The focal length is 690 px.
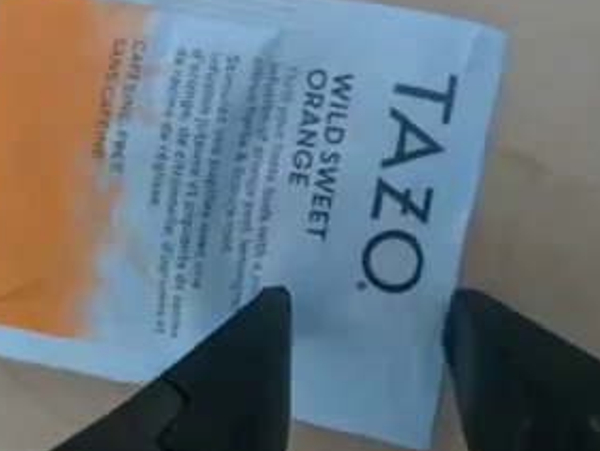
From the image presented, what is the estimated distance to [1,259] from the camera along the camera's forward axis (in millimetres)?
121

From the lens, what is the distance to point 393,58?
0.11 metres

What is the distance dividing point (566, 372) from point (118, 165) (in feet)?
0.26

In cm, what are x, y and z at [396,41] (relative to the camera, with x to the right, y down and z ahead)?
(1.6, -3.0, 11.1)

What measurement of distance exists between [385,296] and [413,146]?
0.081ft

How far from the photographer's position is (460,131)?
111 millimetres

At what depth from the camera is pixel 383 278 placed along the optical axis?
0.11 meters

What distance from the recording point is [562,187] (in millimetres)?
110

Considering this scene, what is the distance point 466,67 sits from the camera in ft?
0.36

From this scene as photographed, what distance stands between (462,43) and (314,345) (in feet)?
0.18

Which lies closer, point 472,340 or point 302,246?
point 472,340

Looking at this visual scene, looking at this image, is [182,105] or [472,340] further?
[182,105]

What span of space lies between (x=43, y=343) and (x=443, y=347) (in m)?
0.07

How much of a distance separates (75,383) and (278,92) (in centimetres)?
6.1

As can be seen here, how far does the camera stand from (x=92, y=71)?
11.8cm

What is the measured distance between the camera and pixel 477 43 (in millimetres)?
111

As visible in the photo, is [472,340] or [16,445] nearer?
[472,340]

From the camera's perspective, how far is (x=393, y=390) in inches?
4.47

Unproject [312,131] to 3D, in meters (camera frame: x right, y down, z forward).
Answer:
(0.002, -0.015, 0.113)

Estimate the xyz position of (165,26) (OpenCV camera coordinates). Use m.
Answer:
(-0.022, -0.033, 0.116)

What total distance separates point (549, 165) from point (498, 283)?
21 mm
